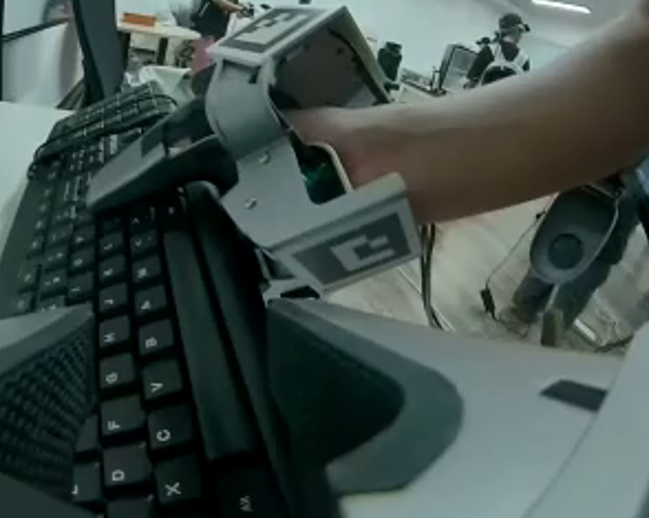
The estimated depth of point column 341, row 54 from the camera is 17 cm.
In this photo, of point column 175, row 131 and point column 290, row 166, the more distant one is point column 175, row 131.
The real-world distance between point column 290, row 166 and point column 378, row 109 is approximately 5 cm.
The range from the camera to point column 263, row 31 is 15 cm.
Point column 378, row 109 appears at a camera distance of 15 cm.
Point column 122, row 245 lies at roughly 17 cm from the camera.
